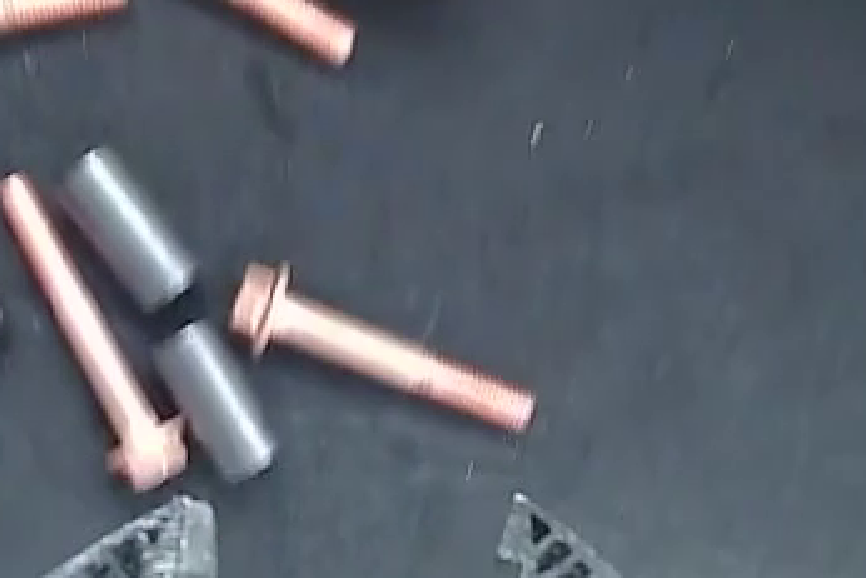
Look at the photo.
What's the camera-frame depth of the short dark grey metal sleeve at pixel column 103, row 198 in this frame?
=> Roughly 25 cm from the viewpoint.
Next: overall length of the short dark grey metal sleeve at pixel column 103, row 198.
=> I'd say 4 cm.
